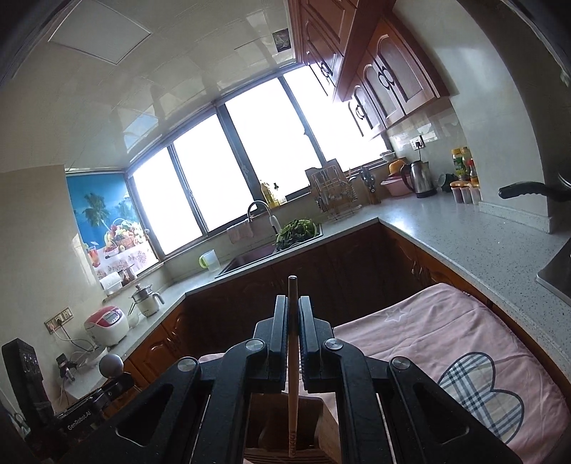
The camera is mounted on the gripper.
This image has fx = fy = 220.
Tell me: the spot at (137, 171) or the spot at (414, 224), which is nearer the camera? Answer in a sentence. The spot at (414, 224) sits closer.
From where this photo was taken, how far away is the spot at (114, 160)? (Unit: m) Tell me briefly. Approximately 1.65 m.
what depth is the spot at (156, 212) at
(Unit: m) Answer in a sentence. The depth is 2.12 m.
